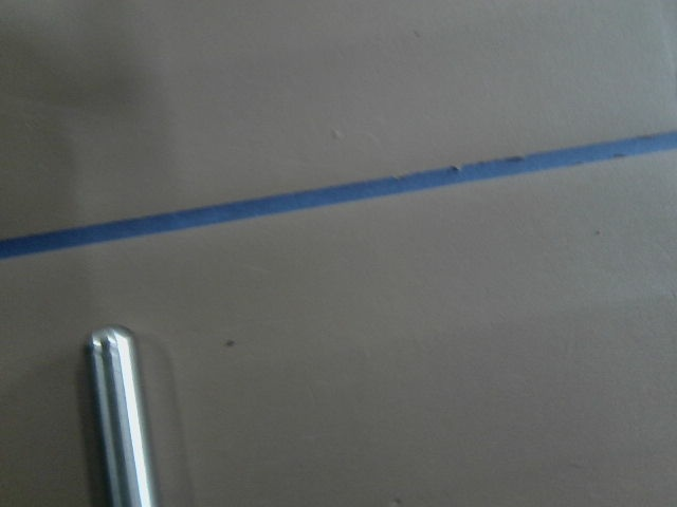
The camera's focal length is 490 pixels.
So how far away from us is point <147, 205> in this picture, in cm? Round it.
25
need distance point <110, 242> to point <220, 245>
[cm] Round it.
6
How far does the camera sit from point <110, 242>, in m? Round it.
0.25
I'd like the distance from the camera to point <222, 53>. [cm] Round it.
26
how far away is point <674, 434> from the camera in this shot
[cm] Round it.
25
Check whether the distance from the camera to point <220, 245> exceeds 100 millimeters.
Yes
